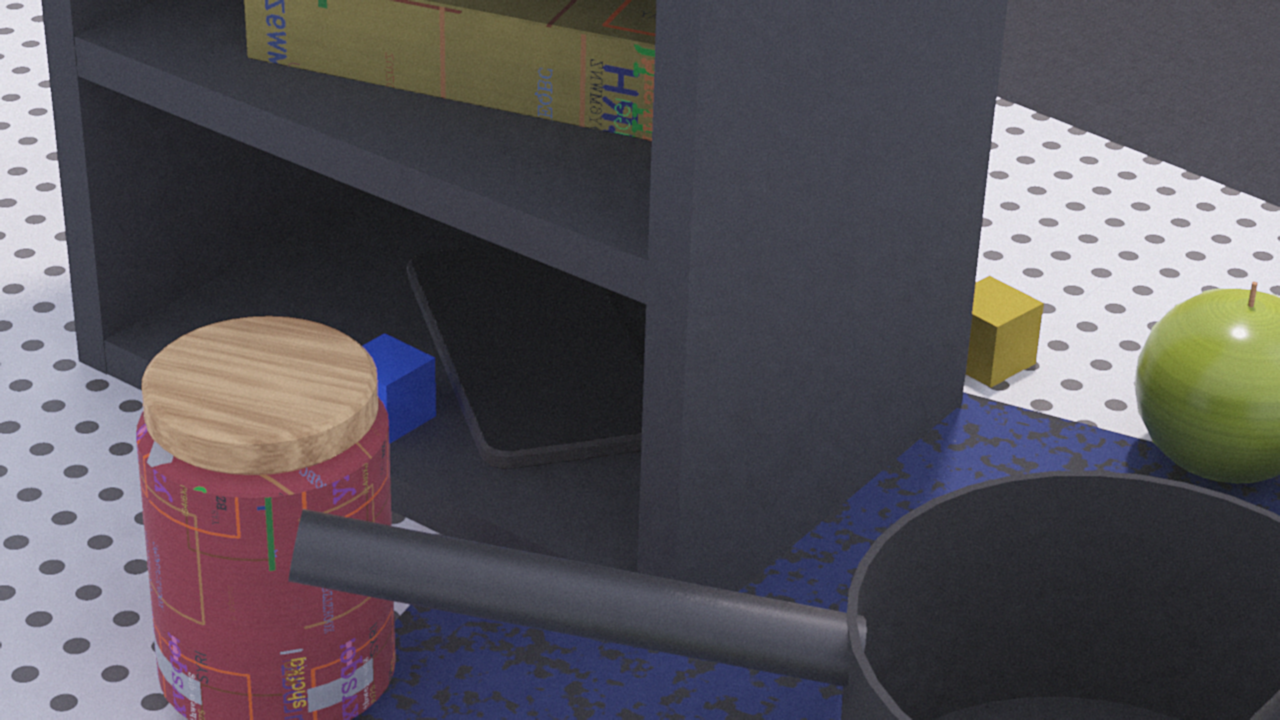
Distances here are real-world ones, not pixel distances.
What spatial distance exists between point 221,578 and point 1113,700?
12.11 inches

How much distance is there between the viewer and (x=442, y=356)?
1028 mm

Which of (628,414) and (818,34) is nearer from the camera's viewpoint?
(818,34)

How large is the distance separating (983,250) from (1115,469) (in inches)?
6.95

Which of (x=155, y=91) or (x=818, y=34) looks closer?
(x=818, y=34)

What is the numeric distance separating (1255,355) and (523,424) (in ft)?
0.911

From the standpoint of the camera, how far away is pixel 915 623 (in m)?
0.841

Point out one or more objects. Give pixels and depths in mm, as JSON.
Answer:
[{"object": "block", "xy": [1002, 332], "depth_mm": 1048}]

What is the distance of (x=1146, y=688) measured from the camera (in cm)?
87.6

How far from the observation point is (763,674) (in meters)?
0.896

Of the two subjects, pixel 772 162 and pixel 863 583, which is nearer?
pixel 863 583

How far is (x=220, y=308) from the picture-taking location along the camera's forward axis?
106.4 cm

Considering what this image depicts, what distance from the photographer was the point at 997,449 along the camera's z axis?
102.0cm

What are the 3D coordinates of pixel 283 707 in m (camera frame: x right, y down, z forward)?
(-0.118, 0.115, 0.844)

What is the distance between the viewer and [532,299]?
1.061 m

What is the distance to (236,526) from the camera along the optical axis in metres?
0.805

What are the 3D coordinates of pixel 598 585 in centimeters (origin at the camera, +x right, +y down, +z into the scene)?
(-1.2, 6.7, 75.9)

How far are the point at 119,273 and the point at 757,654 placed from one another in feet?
1.264
